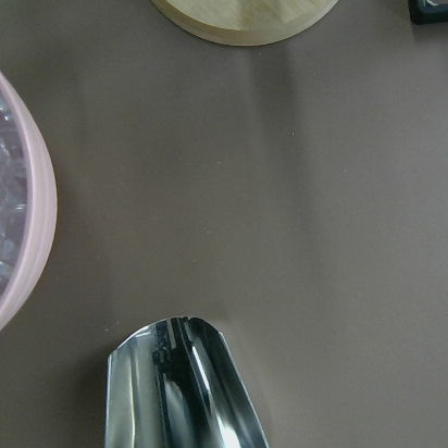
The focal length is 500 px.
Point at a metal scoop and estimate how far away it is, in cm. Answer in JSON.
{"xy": [185, 442], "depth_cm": 29.6}
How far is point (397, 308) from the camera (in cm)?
32.4
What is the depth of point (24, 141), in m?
0.231
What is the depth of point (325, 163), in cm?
32.7
